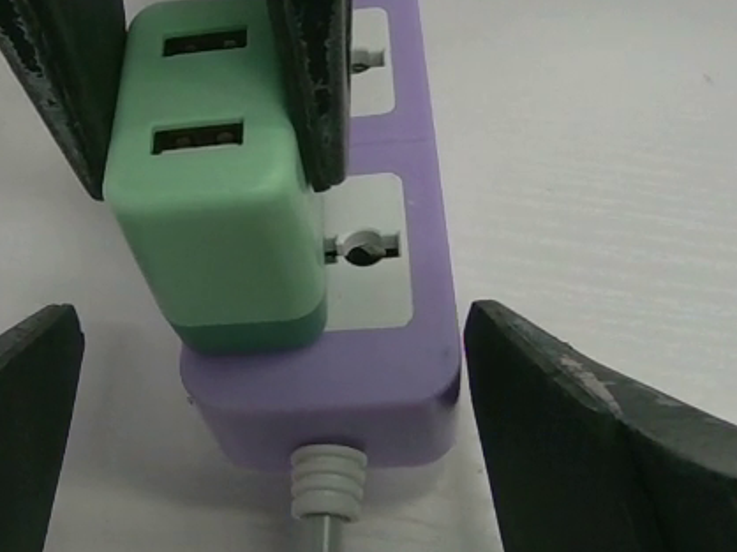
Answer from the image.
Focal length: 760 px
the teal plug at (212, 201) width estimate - 25mm
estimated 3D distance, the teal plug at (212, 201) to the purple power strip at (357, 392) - 48mm
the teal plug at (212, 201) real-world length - 57mm
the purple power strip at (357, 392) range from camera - 126mm
